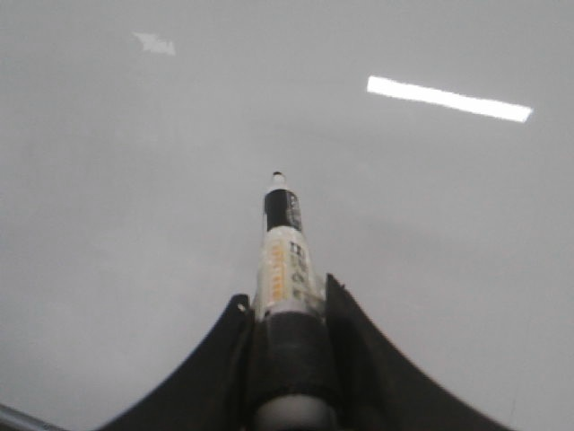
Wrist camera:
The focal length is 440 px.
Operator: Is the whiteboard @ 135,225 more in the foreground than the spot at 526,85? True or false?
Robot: False
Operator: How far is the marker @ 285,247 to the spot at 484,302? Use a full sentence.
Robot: Between the marker @ 285,247 and the spot at 484,302, the distance is 8.6 inches.
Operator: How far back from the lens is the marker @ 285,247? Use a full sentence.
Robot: By my estimate, the marker @ 285,247 is 4.9 inches from the camera.
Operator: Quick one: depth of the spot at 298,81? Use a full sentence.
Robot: Measured from the camera, the spot at 298,81 is 11.8 inches away.
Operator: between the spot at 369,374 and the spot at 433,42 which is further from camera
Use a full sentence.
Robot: Comparing how far the spot at 369,374 and the spot at 433,42 are from the camera, the farther is the spot at 433,42.
